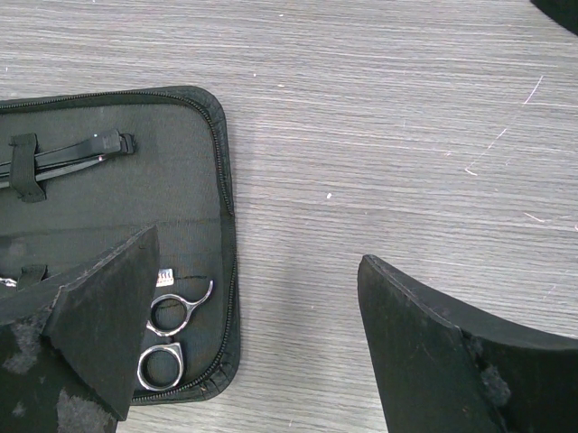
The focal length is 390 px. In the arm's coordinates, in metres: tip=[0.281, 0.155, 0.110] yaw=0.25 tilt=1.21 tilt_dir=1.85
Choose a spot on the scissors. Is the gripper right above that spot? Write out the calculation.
Scissors: pixel (172, 347)
Where the gripper would land: (268, 296)
Offset right in the picture ≈ -0.055 m
Offset up in the picture ≈ -0.031 m
Picture right, in the arm's axes = (cos(yaw), sin(yaw)) = (cos(0.25), sin(0.25)) = (0.969, 0.247)
Picture up, in the arm's axes = (-sin(yaw), cos(yaw)) = (-0.247, 0.969)
Move = offset right * picture right + offset up * picture up = -0.055 * (0.969, 0.247) + (-0.031) * (-0.247, 0.969) = (-0.046, -0.044) m
Target = tip + move = (0.281, 0.155) + (-0.046, -0.044) = (0.235, 0.111) m
Distance to move = sqrt((-0.046)^2 + (-0.044)^2) = 0.064 m
Lined up (within 0.02 m)? 0.064 >= 0.02, so no
